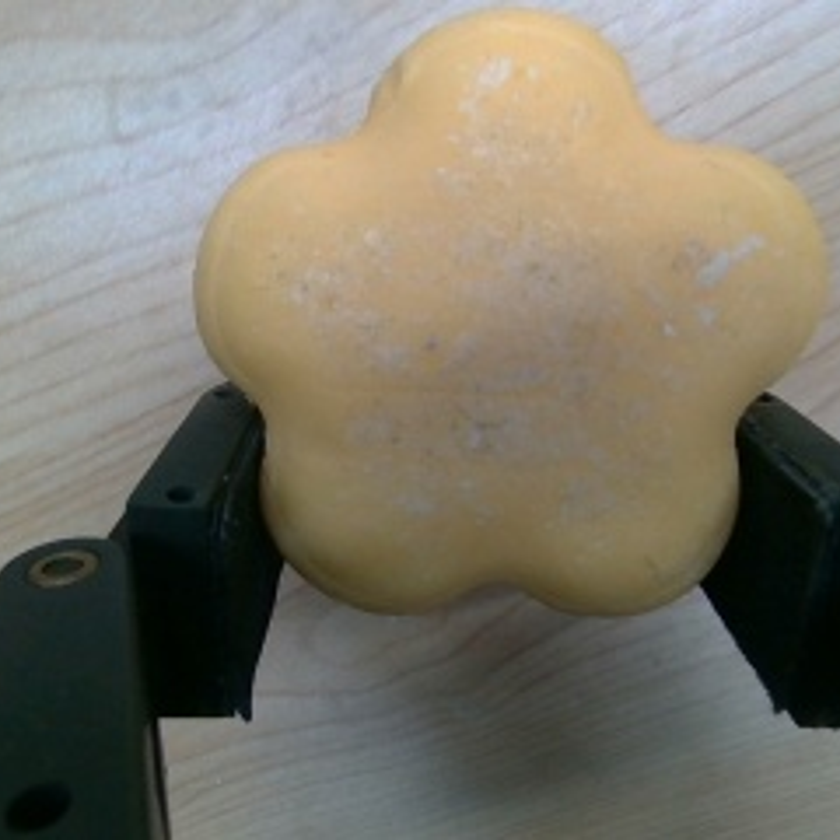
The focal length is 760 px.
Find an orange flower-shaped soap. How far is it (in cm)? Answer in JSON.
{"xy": [512, 281], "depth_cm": 7.2}
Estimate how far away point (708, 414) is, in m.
0.08
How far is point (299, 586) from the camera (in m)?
0.12
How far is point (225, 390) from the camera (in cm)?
9.6
